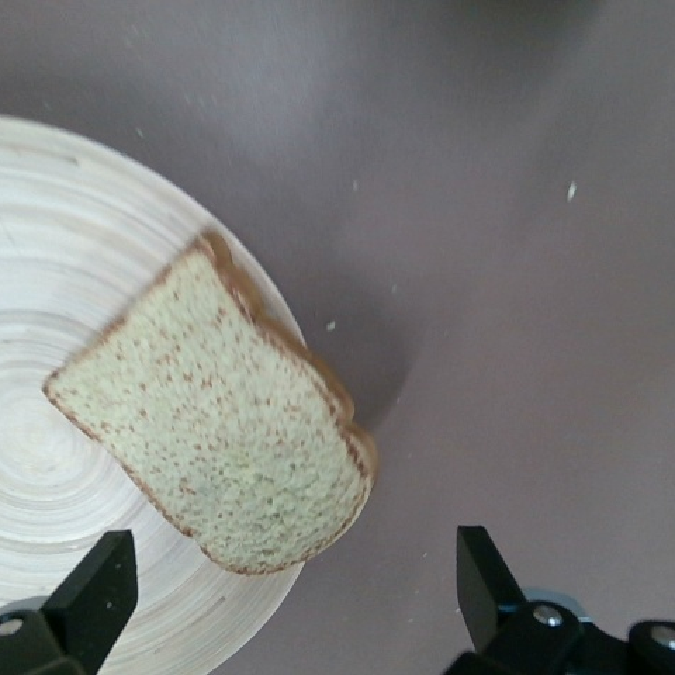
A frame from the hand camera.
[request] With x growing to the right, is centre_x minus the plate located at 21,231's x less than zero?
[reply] no
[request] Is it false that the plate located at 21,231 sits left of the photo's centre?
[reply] no
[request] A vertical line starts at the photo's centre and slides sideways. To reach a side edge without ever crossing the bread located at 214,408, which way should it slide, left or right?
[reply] right
